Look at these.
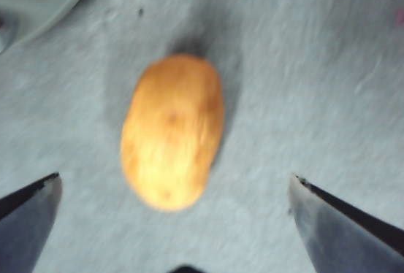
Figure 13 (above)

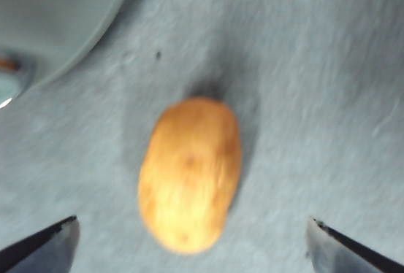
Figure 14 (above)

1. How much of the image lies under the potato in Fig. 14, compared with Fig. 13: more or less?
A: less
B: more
A
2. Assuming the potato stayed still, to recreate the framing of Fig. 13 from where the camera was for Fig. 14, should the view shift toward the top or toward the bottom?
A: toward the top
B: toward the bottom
B
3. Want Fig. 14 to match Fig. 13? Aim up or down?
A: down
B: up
A
